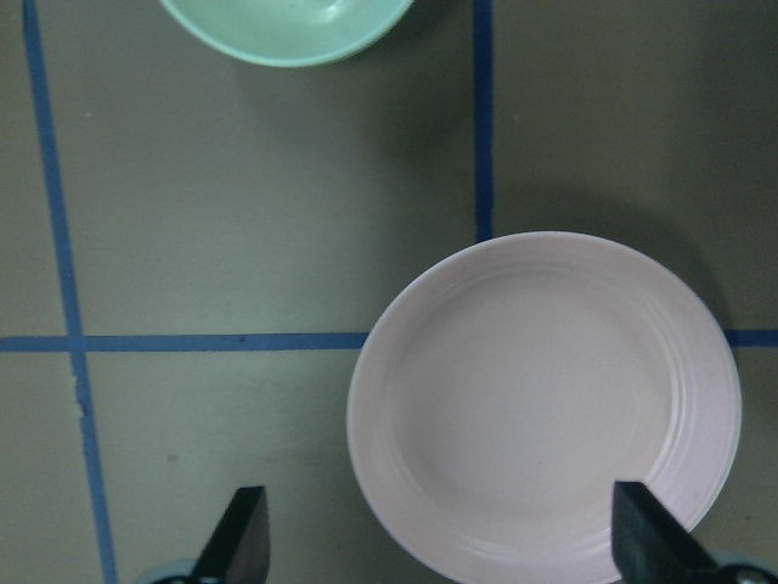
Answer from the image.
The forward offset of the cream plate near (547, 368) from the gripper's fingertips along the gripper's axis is 15.7 cm.
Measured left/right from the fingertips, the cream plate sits 7.5 cm to the right.
